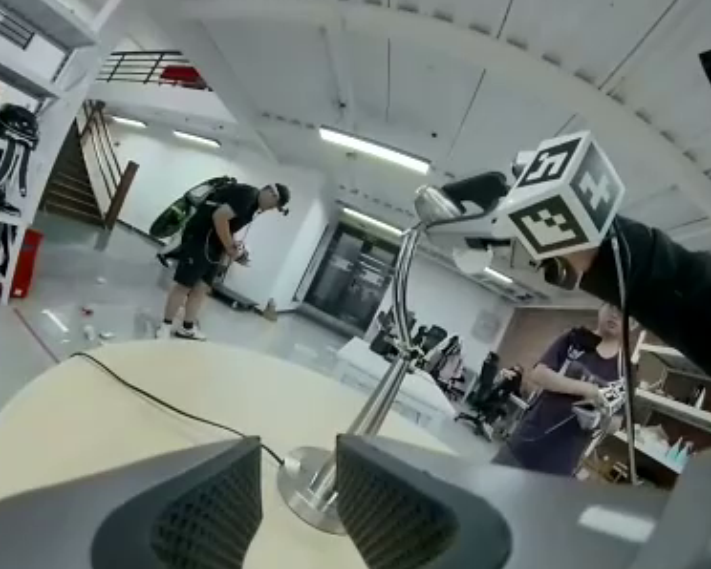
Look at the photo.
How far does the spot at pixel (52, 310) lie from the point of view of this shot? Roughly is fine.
approx. 142 cm
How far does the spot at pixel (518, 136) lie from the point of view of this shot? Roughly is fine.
approx. 239 cm
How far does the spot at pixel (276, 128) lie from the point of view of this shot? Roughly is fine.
approx. 404 cm
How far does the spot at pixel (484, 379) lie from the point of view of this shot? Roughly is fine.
approx. 432 cm
